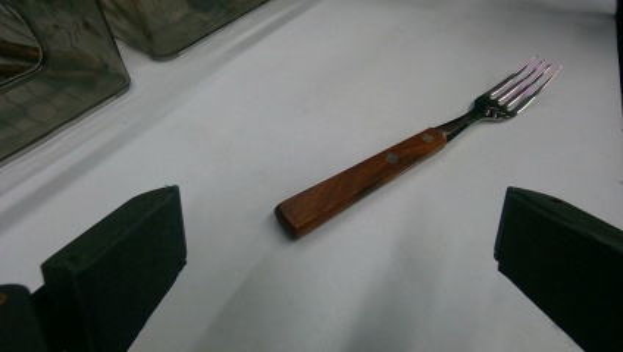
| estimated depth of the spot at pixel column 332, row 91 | 7.8 inches |
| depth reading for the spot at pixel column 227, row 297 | 4.7 inches |
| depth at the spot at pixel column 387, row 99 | 7.9 inches |
